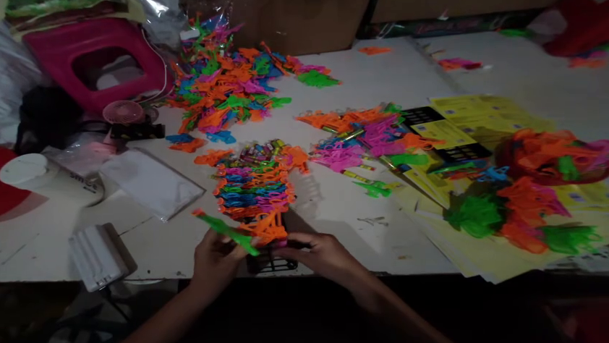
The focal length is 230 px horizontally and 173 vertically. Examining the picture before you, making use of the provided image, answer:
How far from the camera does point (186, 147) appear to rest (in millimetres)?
523

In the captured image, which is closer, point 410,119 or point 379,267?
point 379,267

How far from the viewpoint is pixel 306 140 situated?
575 millimetres

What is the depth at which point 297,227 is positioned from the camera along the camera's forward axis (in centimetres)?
43.1

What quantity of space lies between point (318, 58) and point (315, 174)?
55.8 centimetres

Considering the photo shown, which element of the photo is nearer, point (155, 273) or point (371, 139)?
point (155, 273)

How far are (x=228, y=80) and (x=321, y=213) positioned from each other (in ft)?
1.68

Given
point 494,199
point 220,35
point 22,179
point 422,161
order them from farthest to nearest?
point 220,35
point 422,161
point 494,199
point 22,179

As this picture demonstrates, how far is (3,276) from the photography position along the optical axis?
0.960 feet

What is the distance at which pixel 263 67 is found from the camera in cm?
66.5

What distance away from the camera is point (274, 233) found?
295 millimetres

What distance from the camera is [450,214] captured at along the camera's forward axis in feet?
1.57

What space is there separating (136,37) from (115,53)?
504mm

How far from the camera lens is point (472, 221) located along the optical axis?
462 mm

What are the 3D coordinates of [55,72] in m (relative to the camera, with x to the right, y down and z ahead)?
(-0.597, -0.326, 0.443)

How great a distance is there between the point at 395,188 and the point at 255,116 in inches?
15.69

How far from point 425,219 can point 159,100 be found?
0.77 meters

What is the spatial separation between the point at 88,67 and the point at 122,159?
67.2 cm

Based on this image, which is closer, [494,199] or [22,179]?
[22,179]

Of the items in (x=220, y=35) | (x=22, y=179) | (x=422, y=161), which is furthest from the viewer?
(x=220, y=35)

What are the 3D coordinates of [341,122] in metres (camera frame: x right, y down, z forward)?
(0.077, -0.148, 0.588)

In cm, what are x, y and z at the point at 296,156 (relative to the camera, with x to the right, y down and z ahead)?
(-2.1, -4.3, 51.5)

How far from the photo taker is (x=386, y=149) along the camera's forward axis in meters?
0.54
